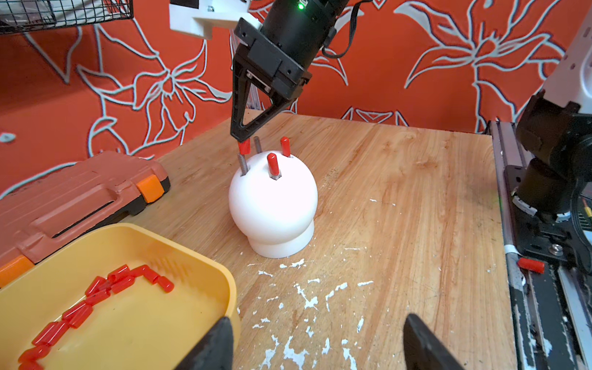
**Question:** distance from camera to the surface at (141,302)? Say it as you would aloud.
**Answer:** Three hundred thirteen millimetres.

**Question:** closest to cam between the surface at (146,125) and the surface at (535,234)?
**Answer:** The surface at (535,234).

**Question:** Figure out the depth difference between the surface at (81,165) and the closer surface at (496,194)
Say it as you would aloud.
**Answer:** One hundred forty-nine millimetres.

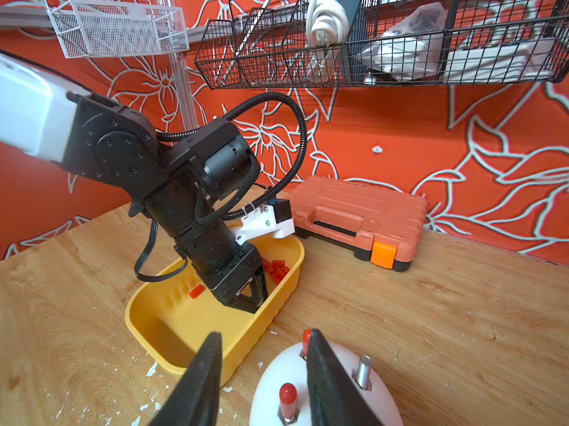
**Question:** distance from camera to the surface at (452,238)? Say it as you would aloud.
**Answer:** Five hundred one millimetres.

**Question:** closest to cam between the surface at (424,109) and the surface at (255,126)?
**Answer:** The surface at (424,109).

